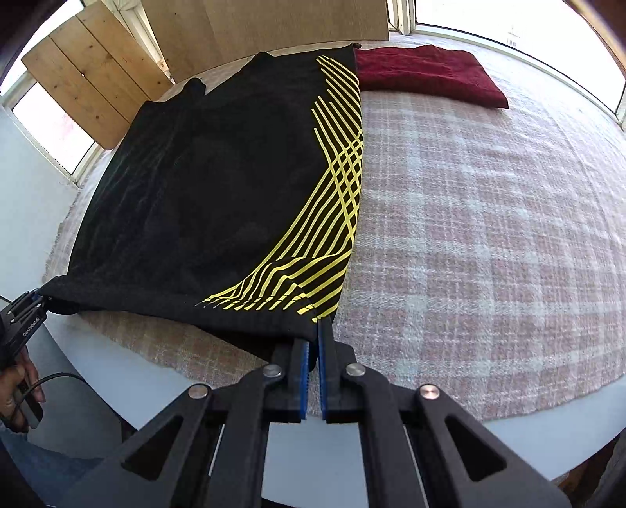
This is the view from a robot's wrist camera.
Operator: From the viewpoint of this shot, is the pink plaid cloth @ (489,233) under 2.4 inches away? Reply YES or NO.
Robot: NO
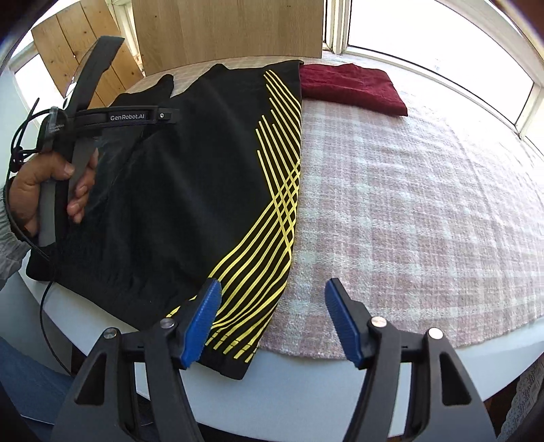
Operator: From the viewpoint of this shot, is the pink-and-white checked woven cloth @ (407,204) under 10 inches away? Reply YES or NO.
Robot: YES
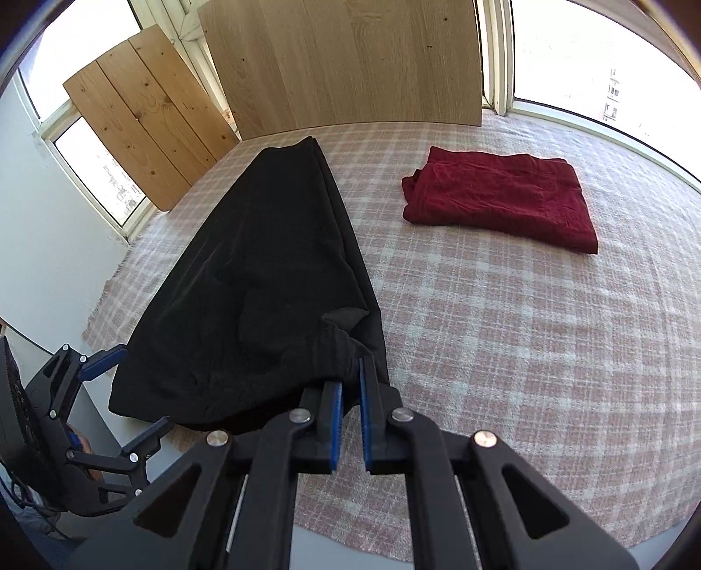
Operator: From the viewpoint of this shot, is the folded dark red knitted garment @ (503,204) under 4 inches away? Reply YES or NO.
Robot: NO
